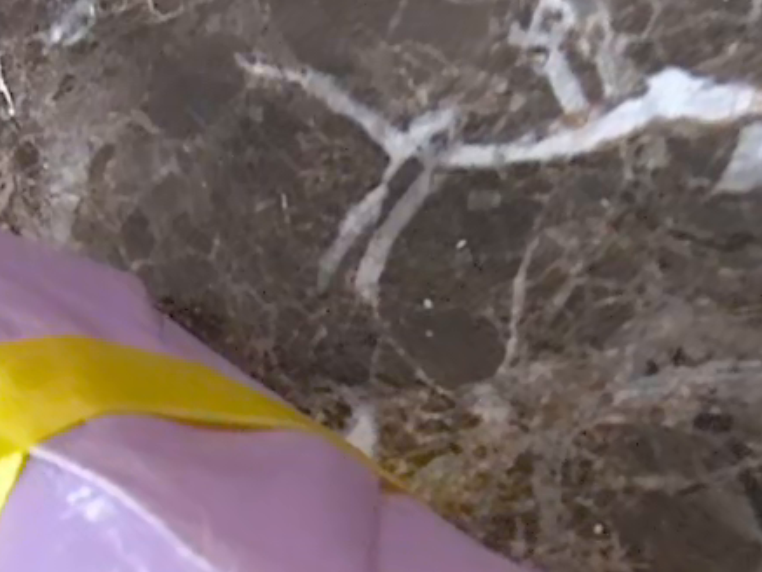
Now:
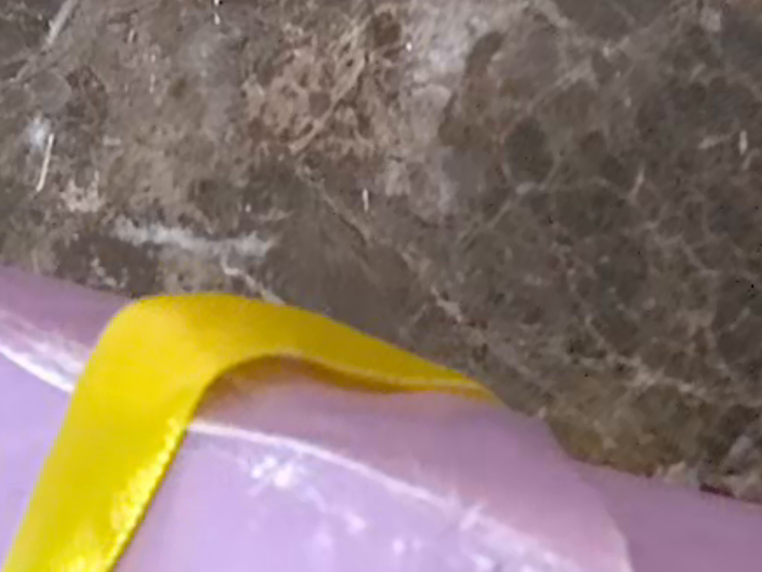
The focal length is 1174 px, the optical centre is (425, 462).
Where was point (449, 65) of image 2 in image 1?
[76, 176]
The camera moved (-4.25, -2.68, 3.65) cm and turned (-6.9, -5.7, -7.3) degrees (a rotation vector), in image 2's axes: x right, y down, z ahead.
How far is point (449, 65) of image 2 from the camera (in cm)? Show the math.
Match in image 1: (76, 176)
Lens distortion: small, but non-square pixels can throw off triangulation
Estimated depth ≈ 20.0 cm
